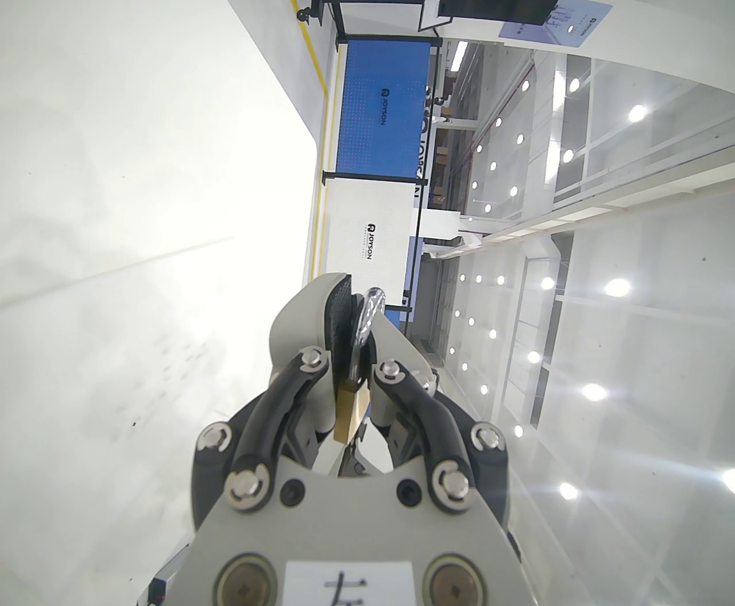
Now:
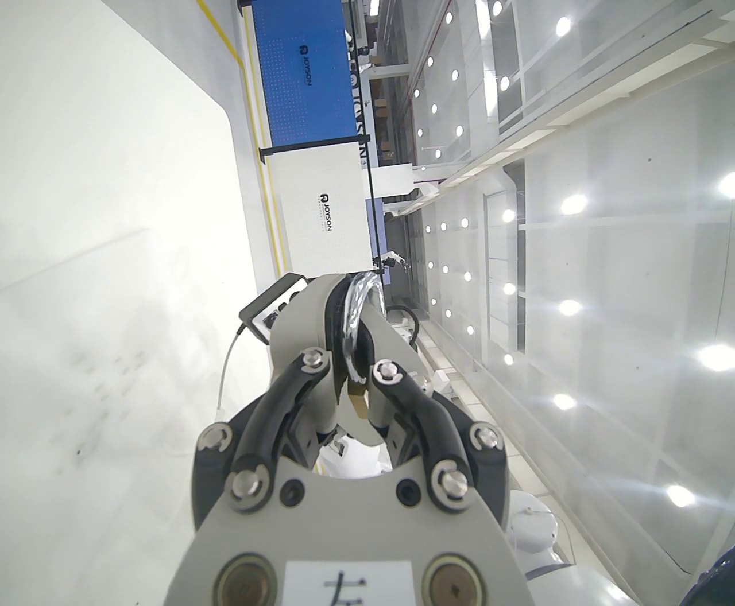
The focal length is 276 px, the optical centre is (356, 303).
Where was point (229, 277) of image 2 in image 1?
[281, 288]
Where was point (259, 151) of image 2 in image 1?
[323, 173]
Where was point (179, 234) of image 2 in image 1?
[256, 244]
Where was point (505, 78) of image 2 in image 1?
[570, 151]
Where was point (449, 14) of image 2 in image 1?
[526, 82]
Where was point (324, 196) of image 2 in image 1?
[371, 226]
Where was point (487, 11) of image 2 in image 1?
[564, 86]
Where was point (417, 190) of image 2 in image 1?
[459, 238]
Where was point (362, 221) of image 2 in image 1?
[401, 257]
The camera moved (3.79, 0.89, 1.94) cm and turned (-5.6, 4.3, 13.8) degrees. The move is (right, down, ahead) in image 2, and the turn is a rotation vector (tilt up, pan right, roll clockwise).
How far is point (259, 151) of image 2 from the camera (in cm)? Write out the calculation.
Same point in image 1: (323, 173)
Lens distortion: small
With the camera's turn undone = (323, 173) rotated by (5.6, -4.3, -13.8) degrees = (264, 151)
Shift in x = 264 - 259 = 5 px, too small to triangulate
Estimated depth ≈ 281.9 cm
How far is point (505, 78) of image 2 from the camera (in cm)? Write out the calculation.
Same point in image 1: (570, 151)
Lens distortion: too large to triangulate
Estimated depth ≈ 361.6 cm
